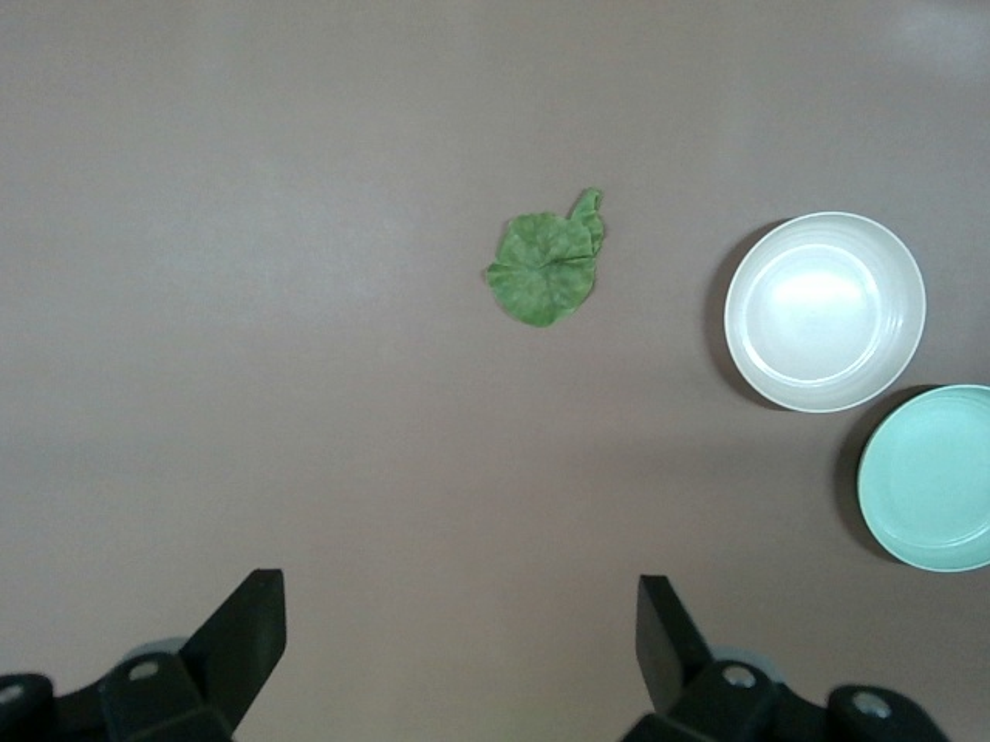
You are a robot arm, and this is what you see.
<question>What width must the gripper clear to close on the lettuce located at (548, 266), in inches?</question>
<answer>4.7 inches</answer>
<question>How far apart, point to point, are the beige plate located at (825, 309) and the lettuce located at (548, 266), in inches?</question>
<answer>11.2 inches</answer>
